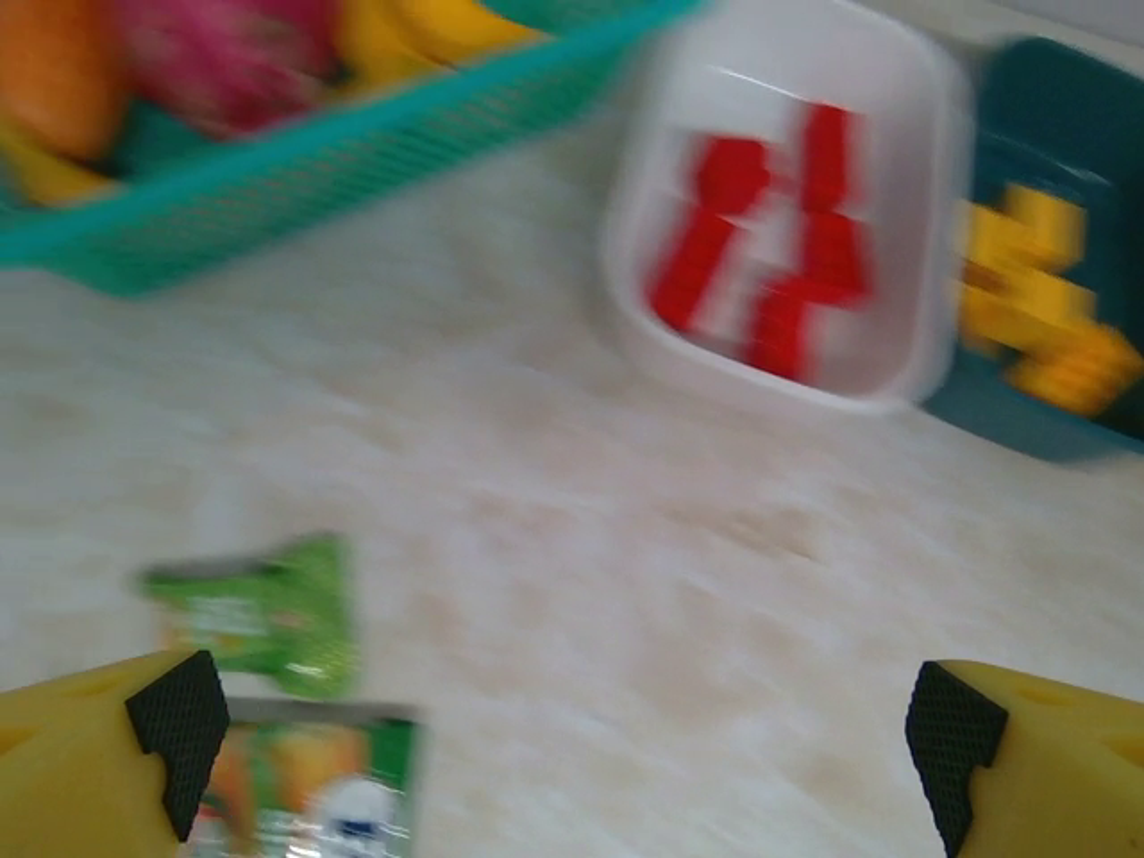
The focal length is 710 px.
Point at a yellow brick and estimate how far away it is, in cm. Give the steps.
Location: (1050, 240)
Edge pixels: (1044, 193), (1044, 269)
Size in the image = 269 - 193 = 76 px
Actual size ≈ 4.7 cm
Depth = focal length · actual size / size in the image = 710 · 4.7 / 76 = 43.9 cm
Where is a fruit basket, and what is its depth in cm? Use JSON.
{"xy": [201, 204], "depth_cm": 26.5}
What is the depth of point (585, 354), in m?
0.37
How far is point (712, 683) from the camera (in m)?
0.33
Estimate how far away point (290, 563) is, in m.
0.30
